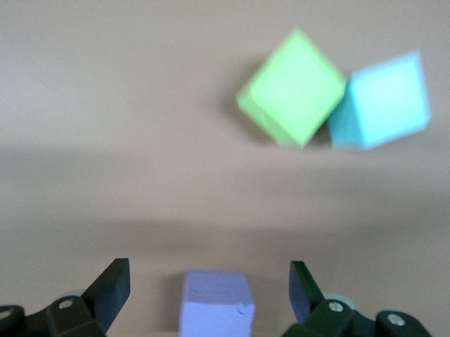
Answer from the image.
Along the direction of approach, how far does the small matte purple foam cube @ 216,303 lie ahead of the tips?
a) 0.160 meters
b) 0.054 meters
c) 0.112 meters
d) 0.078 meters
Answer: b) 0.054 meters
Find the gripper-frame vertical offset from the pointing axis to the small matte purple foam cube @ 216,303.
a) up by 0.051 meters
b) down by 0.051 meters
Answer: b) down by 0.051 meters
